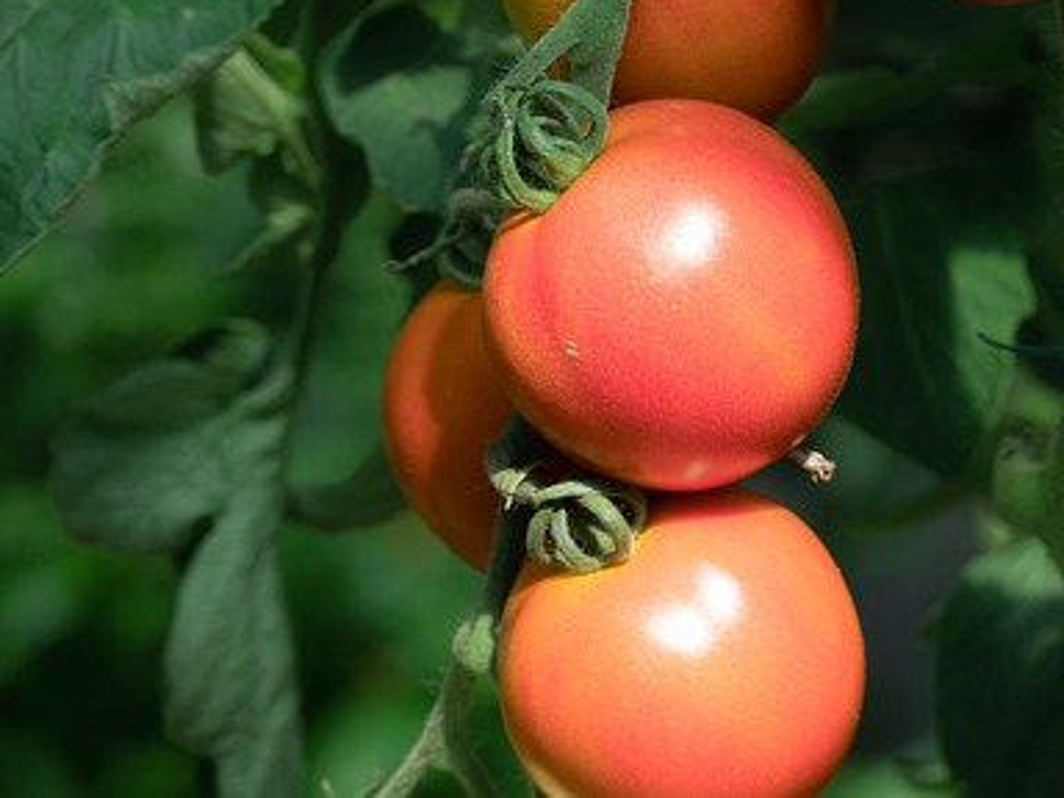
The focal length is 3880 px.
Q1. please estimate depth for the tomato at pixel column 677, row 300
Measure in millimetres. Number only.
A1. 658

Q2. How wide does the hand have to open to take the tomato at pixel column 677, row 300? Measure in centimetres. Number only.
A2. 6.5

